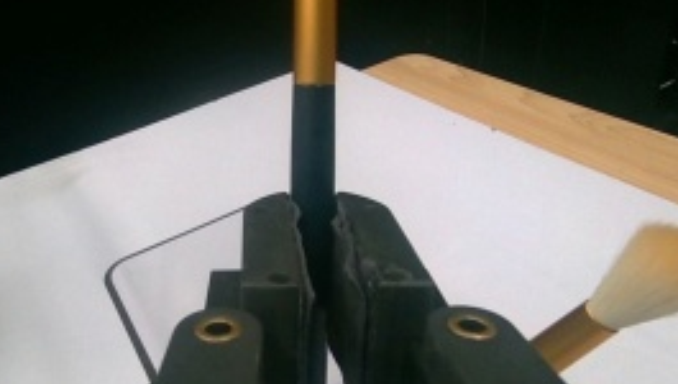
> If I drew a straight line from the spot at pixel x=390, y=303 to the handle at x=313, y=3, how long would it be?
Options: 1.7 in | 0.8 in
1.7 in
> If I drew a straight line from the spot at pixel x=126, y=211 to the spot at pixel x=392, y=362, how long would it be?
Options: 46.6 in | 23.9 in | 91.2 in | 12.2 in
12.2 in
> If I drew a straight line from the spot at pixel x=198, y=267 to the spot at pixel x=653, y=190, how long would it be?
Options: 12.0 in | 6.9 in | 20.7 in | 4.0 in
12.0 in
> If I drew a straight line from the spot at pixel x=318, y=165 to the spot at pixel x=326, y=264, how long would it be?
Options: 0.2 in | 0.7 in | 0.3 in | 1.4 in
0.7 in
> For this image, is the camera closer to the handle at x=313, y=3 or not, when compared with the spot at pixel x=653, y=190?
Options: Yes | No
Yes
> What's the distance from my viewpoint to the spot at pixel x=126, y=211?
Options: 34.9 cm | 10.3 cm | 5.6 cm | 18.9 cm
34.9 cm
